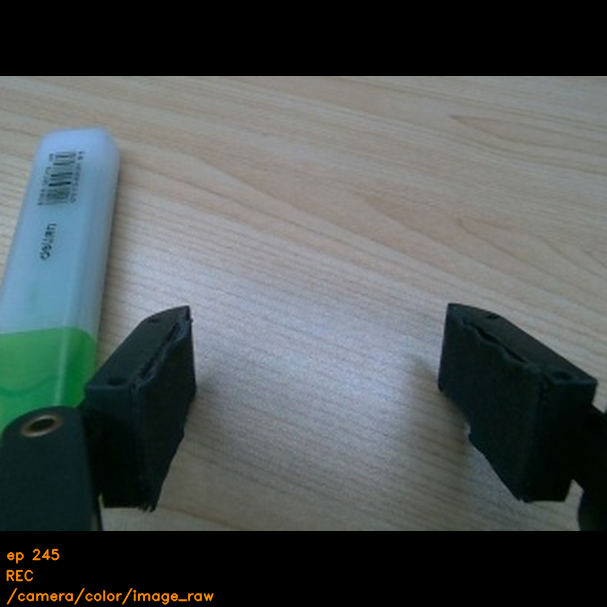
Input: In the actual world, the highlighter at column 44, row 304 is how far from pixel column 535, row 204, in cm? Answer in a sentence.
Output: The distance separating the highlighter at column 44, row 304 and pixel column 535, row 204 is roughly 16 cm.
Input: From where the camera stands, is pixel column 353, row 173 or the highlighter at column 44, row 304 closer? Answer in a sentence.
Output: Looking at pixel column 353, row 173 and the highlighter at column 44, row 304, what sits nearer the lens is the highlighter at column 44, row 304.
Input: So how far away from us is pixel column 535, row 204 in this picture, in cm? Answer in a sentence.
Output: From the viewpoint of this photo, pixel column 535, row 204 is 15 cm away.
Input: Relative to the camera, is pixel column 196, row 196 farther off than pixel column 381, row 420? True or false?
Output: True
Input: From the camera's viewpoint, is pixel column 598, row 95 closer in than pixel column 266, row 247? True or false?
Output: False
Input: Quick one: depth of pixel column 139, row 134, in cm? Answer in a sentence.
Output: Measured from the camera, pixel column 139, row 134 is 16 cm away.
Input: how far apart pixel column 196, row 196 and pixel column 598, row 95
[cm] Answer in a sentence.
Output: The distance of pixel column 196, row 196 from pixel column 598, row 95 is about 17 cm.
